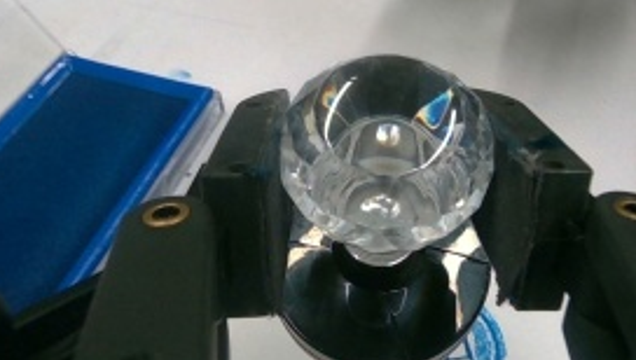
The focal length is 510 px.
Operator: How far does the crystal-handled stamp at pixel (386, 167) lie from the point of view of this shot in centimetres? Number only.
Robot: 8.0
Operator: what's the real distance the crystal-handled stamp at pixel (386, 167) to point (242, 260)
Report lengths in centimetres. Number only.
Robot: 2.8
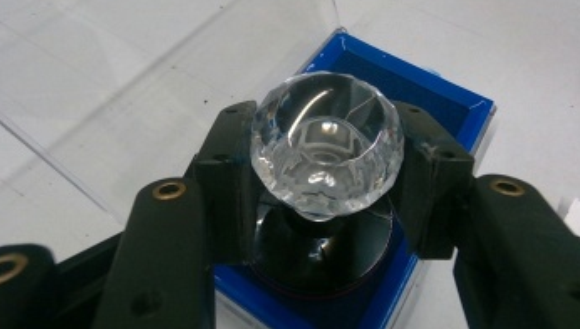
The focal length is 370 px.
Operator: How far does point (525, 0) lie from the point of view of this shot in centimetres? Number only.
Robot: 22.5
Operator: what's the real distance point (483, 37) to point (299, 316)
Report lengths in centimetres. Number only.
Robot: 18.8
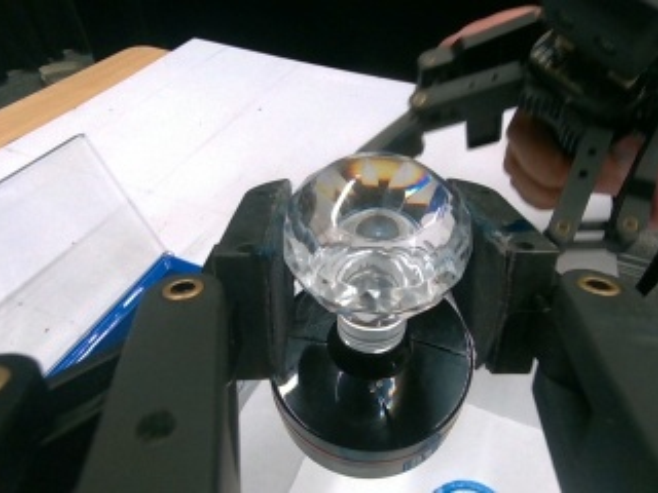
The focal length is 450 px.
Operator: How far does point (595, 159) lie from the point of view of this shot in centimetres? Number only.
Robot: 16.7
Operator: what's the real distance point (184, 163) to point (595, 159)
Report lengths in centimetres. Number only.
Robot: 31.2
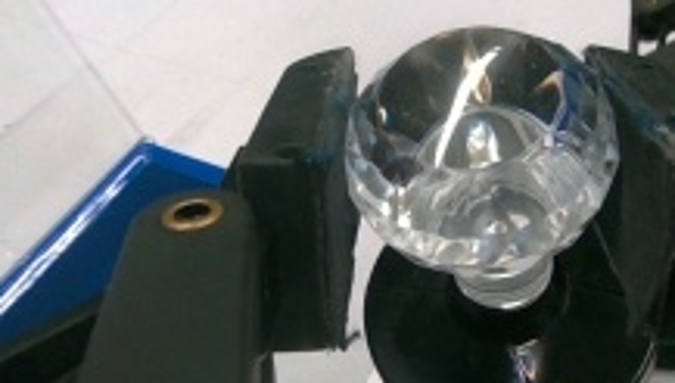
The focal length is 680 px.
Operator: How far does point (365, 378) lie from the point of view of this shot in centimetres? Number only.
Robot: 23.7
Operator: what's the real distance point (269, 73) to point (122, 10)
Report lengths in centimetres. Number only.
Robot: 10.3
